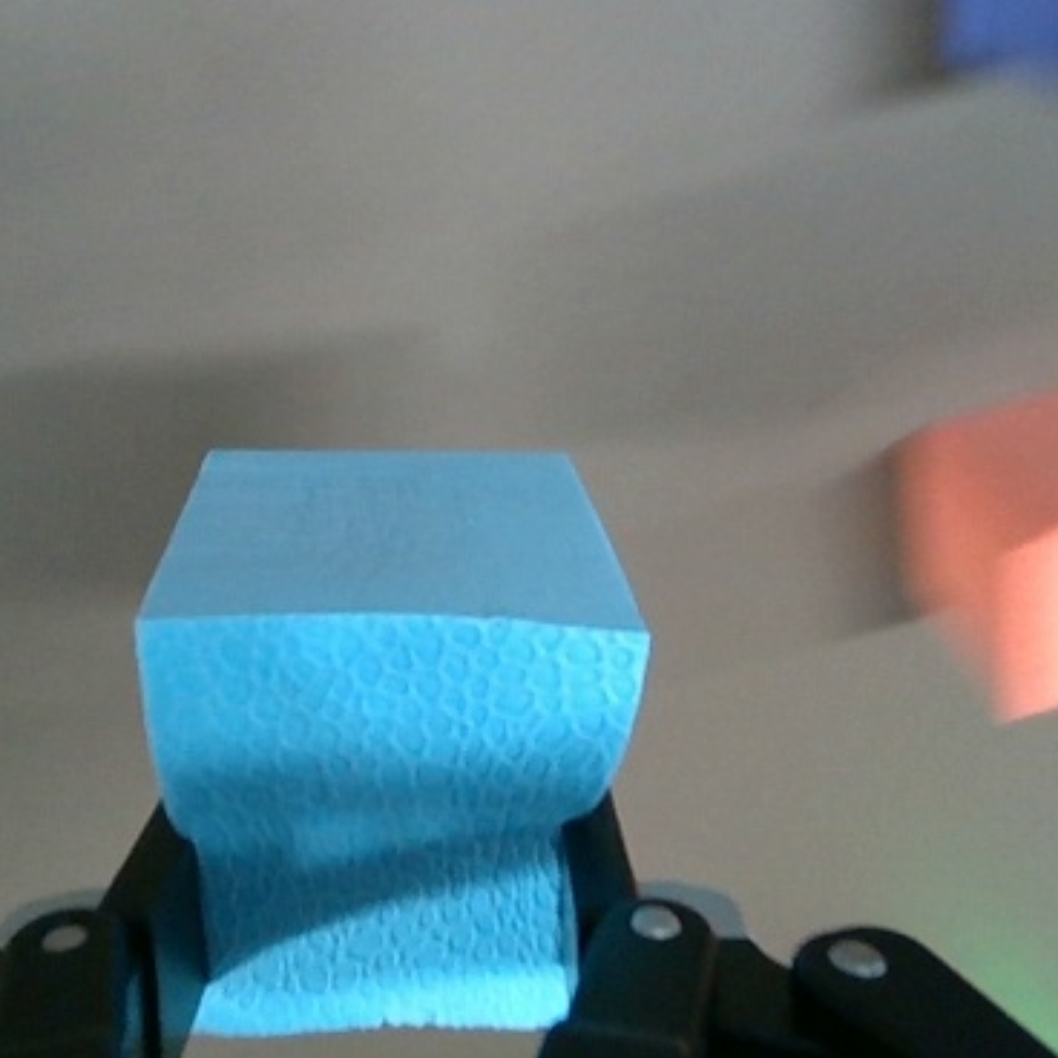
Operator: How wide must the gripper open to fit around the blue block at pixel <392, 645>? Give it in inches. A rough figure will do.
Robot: Around 2 inches, I'd say.
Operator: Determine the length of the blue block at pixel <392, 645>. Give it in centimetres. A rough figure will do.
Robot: Around 8 centimetres, longest side.
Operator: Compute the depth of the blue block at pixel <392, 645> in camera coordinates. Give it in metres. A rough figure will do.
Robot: The camera is 0.13 metres from the blue block at pixel <392, 645>.
